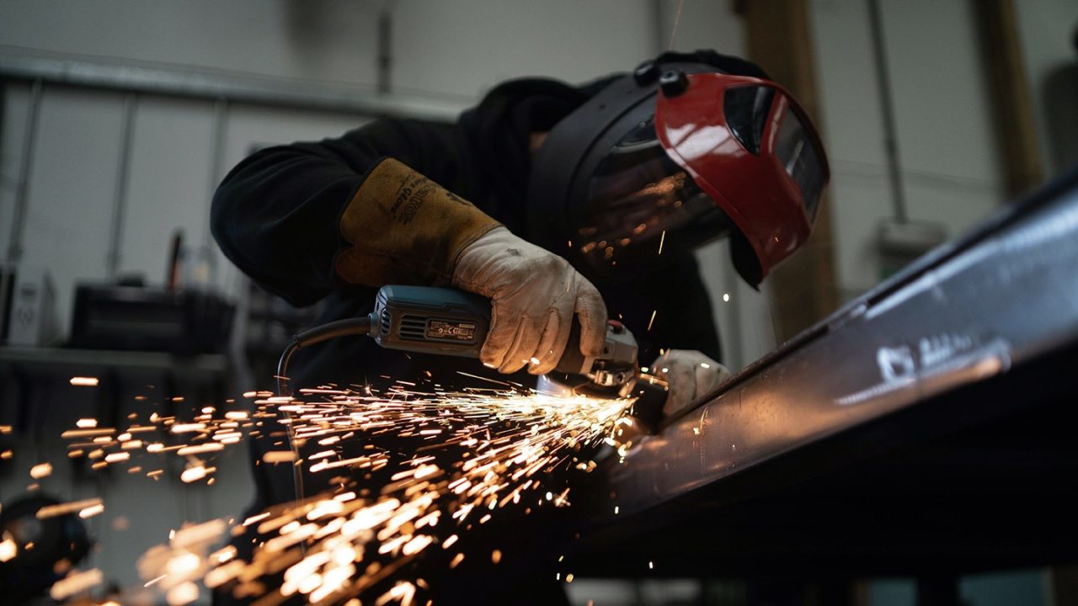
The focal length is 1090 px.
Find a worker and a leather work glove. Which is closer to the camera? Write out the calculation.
Worker: pixel (535, 219), depth ≈ 123.5 cm
Leather work glove: pixel (472, 263), depth ≈ 100.9 cm
Compare the depths: 100.9 < 123.5
Answer: leather work glove
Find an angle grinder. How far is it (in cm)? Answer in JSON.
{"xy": [468, 334], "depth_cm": 100.5}
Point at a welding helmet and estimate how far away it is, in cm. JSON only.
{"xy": [677, 172], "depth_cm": 123.4}
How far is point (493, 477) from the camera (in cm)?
118.8
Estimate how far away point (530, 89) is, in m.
1.352
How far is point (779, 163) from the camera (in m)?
1.192
